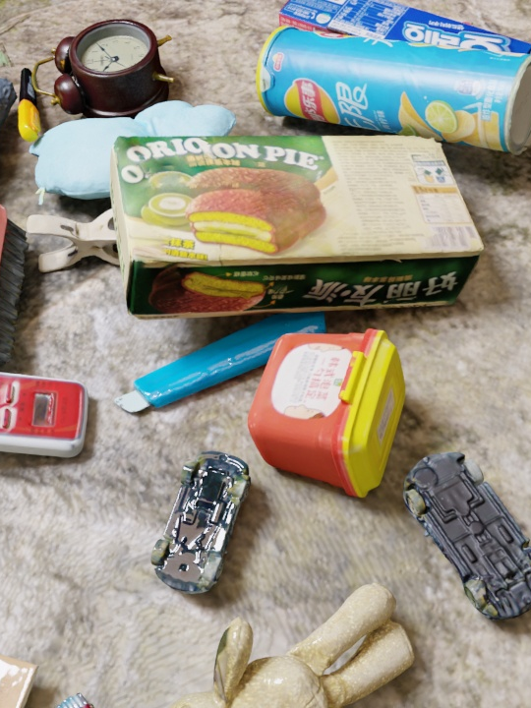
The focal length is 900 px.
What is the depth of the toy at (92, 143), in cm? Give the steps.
Opposite edges: (34, 169), (233, 127)
Physical size: about 16.2 cm
Size in the image = sqrt((233 - 34)^2 + (169 - 127)^2) = 203 px
Distance = focal length * physical size / size in the image = 900 * 16.2 / 203 = 71.8 cm
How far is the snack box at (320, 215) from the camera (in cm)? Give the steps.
Opposite edges: (113, 224), (473, 222)
Physical size: about 24.8 cm
Size in the image = sqrt((473 - 113)^2 + (224 - 222)^2) = 360 px
Distance = focal length * physical size / size in the image = 900 * 24.8 / 360 = 62.0 cm
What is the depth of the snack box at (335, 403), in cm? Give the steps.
Opposite edges: (351, 333), (352, 496)
Physical size: about 10.2 cm
Size in the image = sqrt((352 - 351)^2 + (496 - 333)^2) = 163 px
Distance = focal length * physical size / size in the image = 900 * 10.2 / 163 = 56.3 cm
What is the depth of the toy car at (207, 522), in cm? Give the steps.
Opposite edges: (223, 452), (177, 590)
Physical size: about 8.9 cm
Size in the image = sqrt((223 - 177)^2 + (590 - 452)^2) = 145 px
Distance = focal length * physical size / size in the image = 900 * 8.9 / 145 = 55.2 cm
